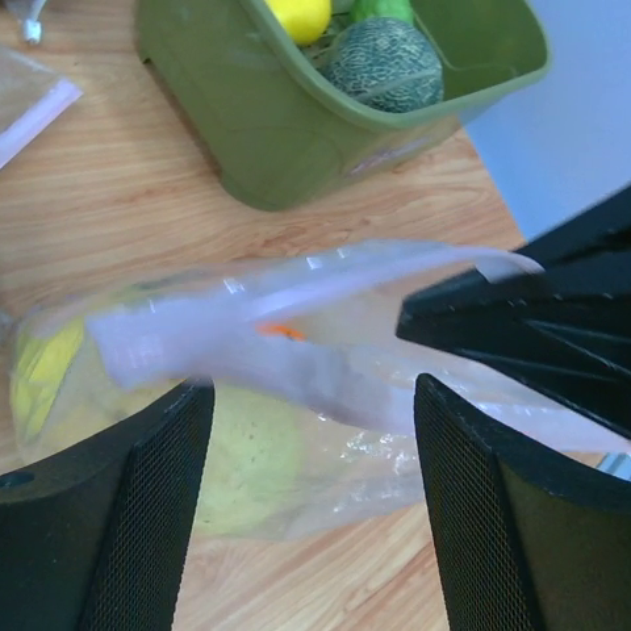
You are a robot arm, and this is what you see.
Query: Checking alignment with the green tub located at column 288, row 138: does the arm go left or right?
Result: The answer is left.
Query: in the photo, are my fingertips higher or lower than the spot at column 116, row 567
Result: In the photo, the fingertips appear higher than the spot at column 116, row 567.
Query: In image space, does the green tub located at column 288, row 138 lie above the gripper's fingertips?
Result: Yes.
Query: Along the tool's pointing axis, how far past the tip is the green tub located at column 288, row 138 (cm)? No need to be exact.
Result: About 26cm along the axis.
